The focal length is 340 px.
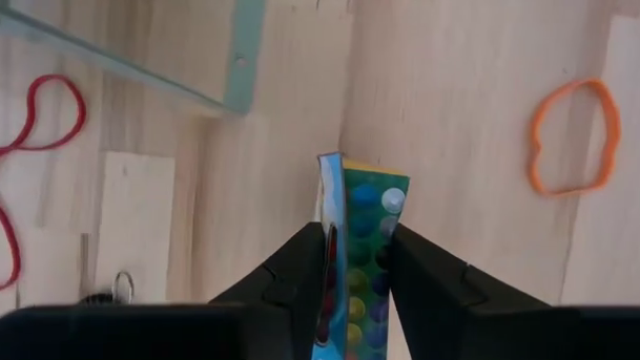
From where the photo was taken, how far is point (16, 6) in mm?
195

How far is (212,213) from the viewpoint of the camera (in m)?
0.199

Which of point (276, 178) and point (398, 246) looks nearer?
point (398, 246)

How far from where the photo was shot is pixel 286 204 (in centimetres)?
19.6

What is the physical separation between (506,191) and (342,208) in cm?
13.7

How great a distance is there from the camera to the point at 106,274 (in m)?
0.204

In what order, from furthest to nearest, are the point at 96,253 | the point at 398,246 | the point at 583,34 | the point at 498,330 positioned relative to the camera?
the point at 96,253
the point at 583,34
the point at 398,246
the point at 498,330

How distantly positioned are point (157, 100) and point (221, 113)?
0.125 ft

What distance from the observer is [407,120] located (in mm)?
189

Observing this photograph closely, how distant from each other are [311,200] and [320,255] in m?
0.104

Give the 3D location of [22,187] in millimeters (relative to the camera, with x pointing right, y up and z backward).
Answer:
(-177, -4, -203)

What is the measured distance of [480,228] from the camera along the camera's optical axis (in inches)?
7.55

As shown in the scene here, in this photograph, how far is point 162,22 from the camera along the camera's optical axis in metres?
0.192

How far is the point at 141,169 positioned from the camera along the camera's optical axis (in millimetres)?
199

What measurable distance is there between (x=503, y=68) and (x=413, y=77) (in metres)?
0.050

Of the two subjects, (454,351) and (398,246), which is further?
(398,246)

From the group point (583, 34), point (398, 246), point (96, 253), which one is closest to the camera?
point (398, 246)

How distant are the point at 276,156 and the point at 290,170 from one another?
11 millimetres

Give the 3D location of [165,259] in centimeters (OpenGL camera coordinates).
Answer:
(-9.2, -4.7, -20.2)

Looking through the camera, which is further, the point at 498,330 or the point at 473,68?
the point at 473,68

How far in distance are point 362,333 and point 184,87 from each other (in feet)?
0.539

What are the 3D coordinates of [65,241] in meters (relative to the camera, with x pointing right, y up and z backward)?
(-0.153, -0.037, -0.204)

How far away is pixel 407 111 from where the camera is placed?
7.44 inches
